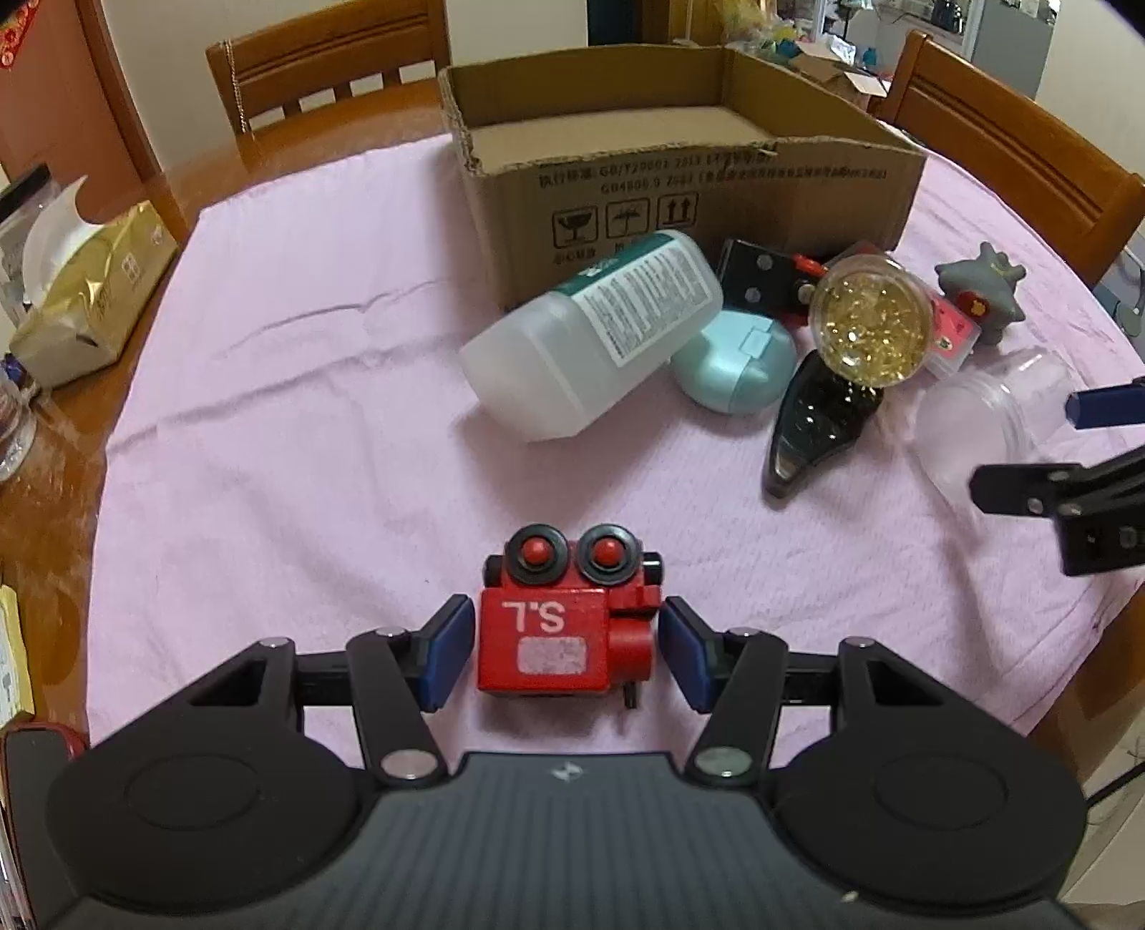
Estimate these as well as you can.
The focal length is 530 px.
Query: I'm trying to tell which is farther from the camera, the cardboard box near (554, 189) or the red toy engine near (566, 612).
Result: the cardboard box
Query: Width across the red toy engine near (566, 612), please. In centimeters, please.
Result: 4.7 centimeters
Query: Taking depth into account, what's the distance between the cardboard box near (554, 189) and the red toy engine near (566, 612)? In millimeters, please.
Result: 162 millimeters
